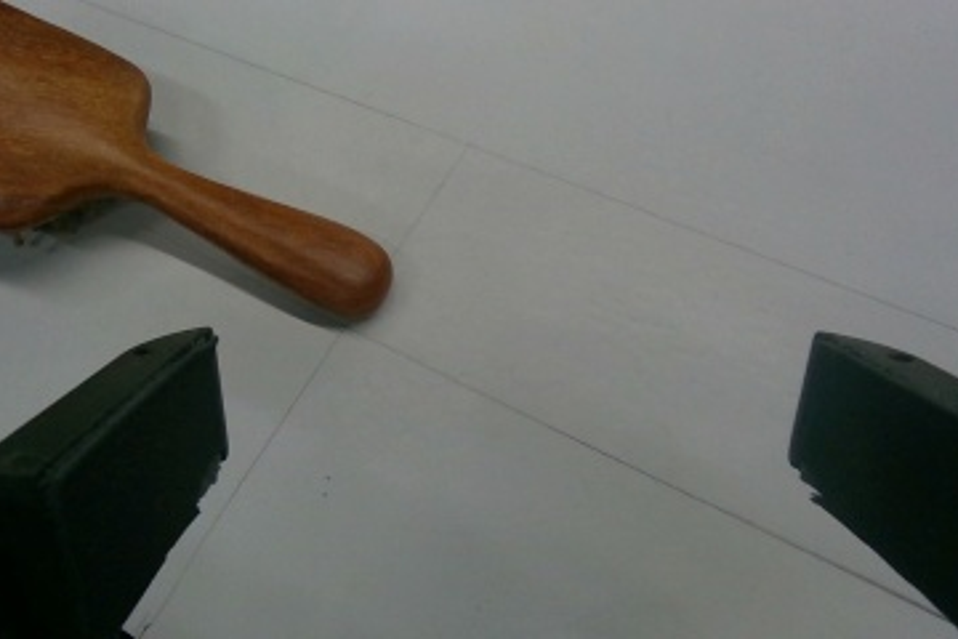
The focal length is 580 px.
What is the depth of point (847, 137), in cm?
23.3
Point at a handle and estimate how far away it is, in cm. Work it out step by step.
Pixel: (310, 254)
Endpoints: (134, 167), (384, 292)
Span in the image = sqrt((384 - 134)^2 + (292 - 167)^2) = 280 px
Actual span: about 9.8 cm
Depth = focal length * actual span / span in the image = 580 * 9.8 / 280 = 20.3 cm
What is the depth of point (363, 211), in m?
0.23
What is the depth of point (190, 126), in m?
0.25
